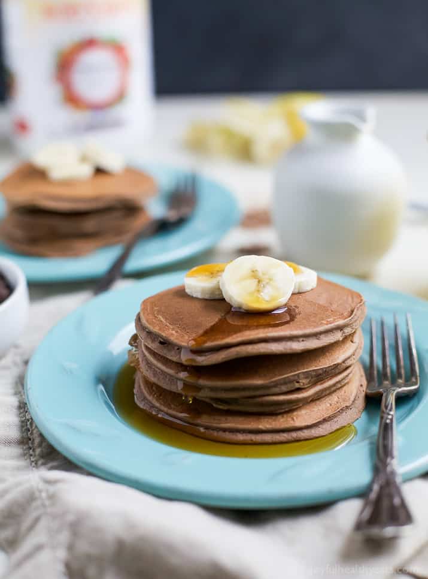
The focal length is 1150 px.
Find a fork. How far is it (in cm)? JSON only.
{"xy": [385, 473], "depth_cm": 49.9}
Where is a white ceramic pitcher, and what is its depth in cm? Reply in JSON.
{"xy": [338, 192], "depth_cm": 73.8}
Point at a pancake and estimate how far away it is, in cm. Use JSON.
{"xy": [251, 424], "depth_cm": 55.3}
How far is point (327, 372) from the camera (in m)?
0.57
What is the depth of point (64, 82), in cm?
103.0
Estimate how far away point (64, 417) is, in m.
0.55
